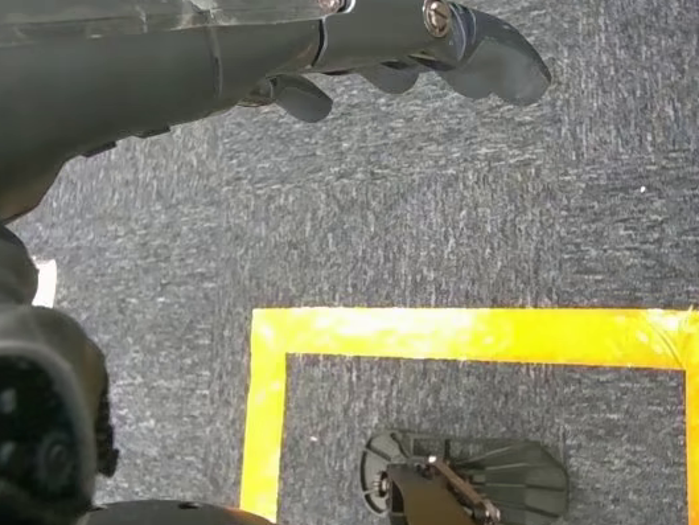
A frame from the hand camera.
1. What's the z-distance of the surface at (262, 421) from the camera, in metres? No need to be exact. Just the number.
0.81
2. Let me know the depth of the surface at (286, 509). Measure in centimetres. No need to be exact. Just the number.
77
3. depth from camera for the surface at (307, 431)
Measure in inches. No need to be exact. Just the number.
30
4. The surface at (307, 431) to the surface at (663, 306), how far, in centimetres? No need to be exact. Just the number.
47
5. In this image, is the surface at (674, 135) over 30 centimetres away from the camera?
Yep
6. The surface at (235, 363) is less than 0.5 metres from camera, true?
Nope
